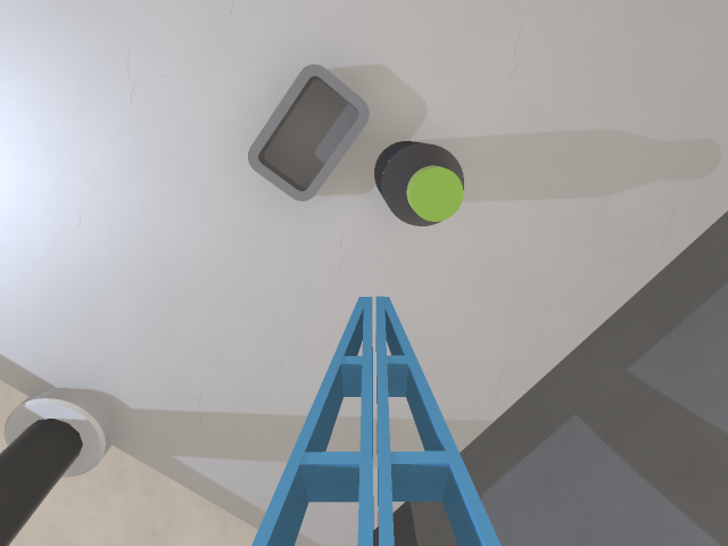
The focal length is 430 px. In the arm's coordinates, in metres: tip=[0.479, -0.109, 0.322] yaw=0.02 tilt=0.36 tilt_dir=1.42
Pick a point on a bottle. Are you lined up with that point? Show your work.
Bottle: at (424, 187)
Spot straight below the gripper: (354, 189)
Offset right in the image ≈ 0.036 m
Offset up in the image ≈ 0.017 m
Image right, in the arm's axes = (cos(yaw), sin(yaw)) = (cos(0.02), sin(0.02)) = (1.000, 0.020)
Image up, in the arm's axes = (-sin(yaw), cos(yaw)) = (-0.020, 1.000)
Move = offset right × image right + offset up × image up = 0.036 × (1.000, 0.020) + 0.017 × (-0.020, 1.000) = (0.036, 0.018) m
New position = tip + move = (0.479, -0.109) + (0.036, 0.018) = (0.515, -0.091) m
Length of the move = √(0.036² + 0.018²) = 0.040 m
Lined up (within 0.02 m)? 0.040 ≥ 0.02, so no
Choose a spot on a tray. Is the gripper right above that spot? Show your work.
Tray: at (308, 133)
Spot straight below the gripper: (354, 189)
Offset right in the image ≈ -0.036 m
Offset up in the image ≈ 0.046 m
Image right, in the arm's axes = (cos(yaw), sin(yaw)) = (cos(0.02), sin(0.02)) = (1.000, 0.020)
Image up, in the arm's axes = (-sin(yaw), cos(yaw)) = (-0.020, 1.000)
Move = offset right × image right + offset up × image up = -0.036 × (1.000, 0.020) + 0.046 × (-0.020, 1.000) = (-0.037, 0.045) m
New position = tip + move = (0.479, -0.109) + (-0.037, 0.045) = (0.442, -0.064) m
Length of the move = √((-0.037)² + 0.045²) = 0.058 m
Lined up (within 0.02 m)? 0.058 ≥ 0.02, so no
